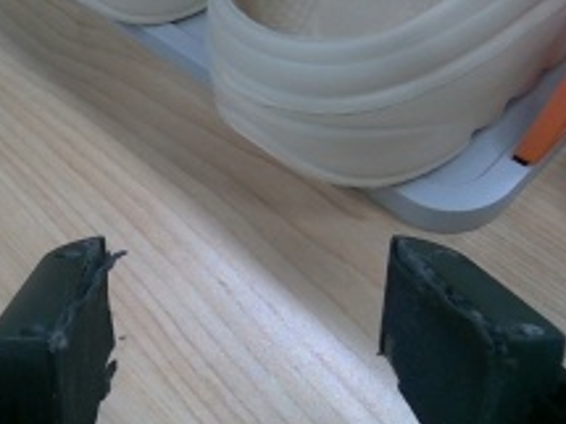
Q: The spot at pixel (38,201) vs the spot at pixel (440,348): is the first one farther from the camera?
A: yes
